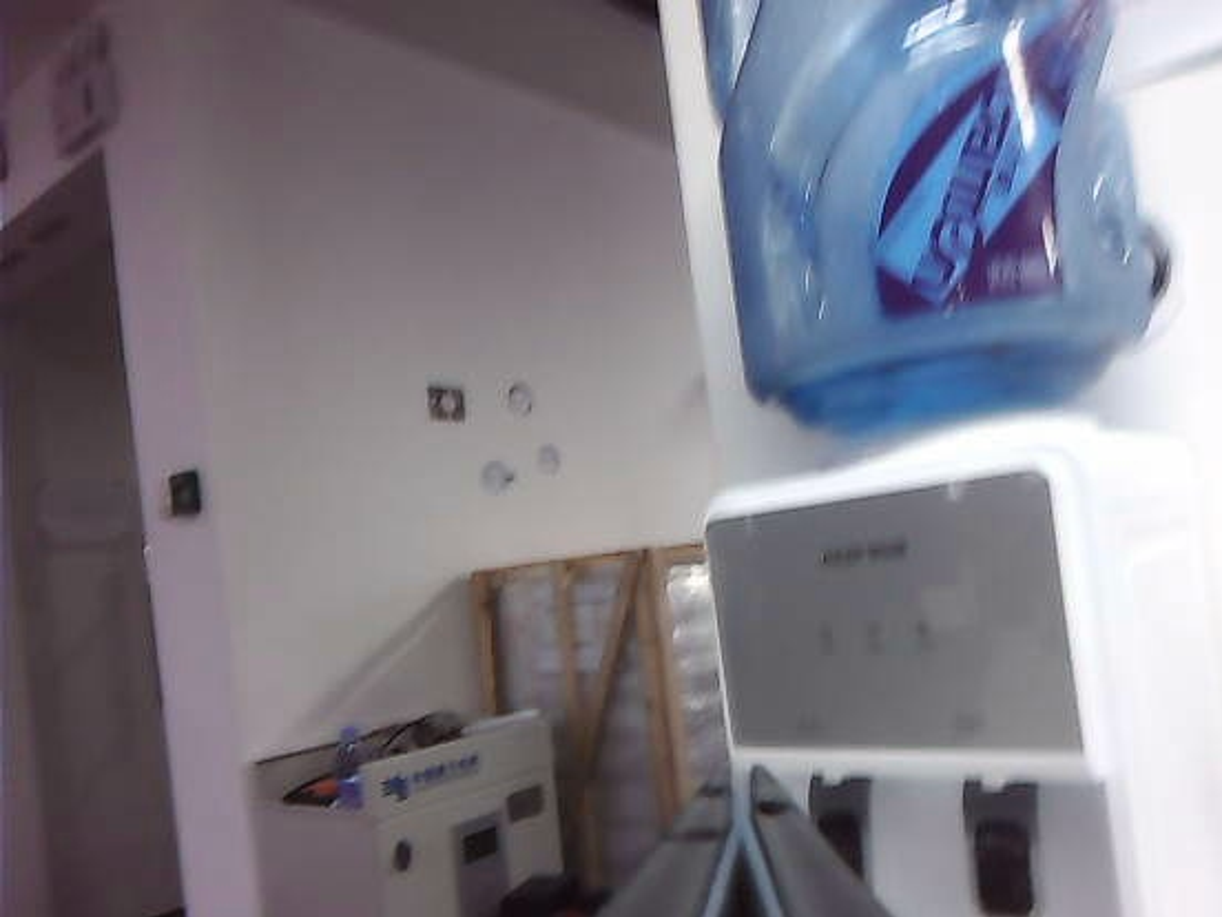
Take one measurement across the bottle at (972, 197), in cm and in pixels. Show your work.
Actual size ~ 27.6 cm
Endpoints: (730, 226), (1130, 179)
Size in pixels = sqrt((1130 - 730)**2 + (226 - 179)**2) = 403 px
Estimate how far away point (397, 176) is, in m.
2.688
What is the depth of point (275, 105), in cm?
244.4
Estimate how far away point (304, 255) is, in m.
2.441
